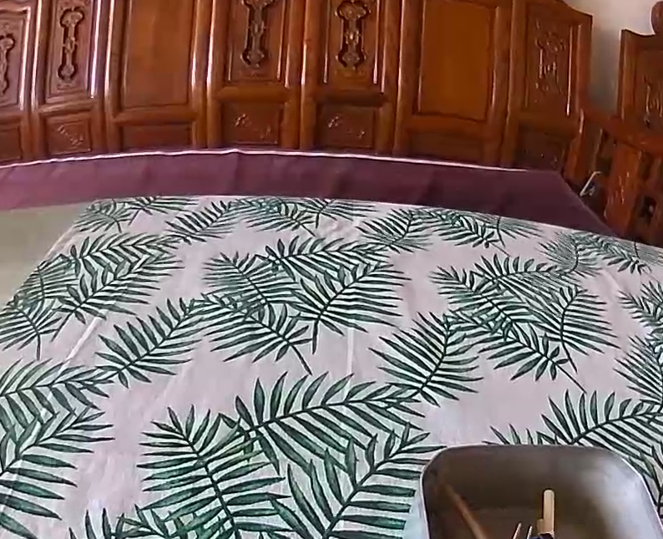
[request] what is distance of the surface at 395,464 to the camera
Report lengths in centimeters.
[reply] Estimated at 27.7 centimeters.
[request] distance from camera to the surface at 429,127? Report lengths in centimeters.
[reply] It's roughly 119.9 centimeters from the lens.
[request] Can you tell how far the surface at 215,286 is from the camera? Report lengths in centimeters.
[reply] Depth: 43.2 centimeters.
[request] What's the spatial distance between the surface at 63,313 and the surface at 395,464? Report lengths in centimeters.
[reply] About 29.7 centimeters.
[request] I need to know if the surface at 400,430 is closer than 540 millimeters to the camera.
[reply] yes
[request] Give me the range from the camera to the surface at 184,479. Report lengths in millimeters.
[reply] Around 256 millimeters.
